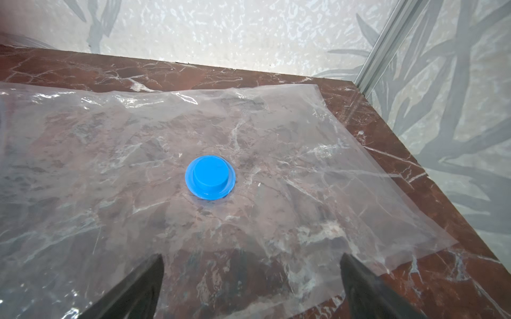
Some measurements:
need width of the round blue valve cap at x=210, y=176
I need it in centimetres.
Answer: 5.3 centimeters.
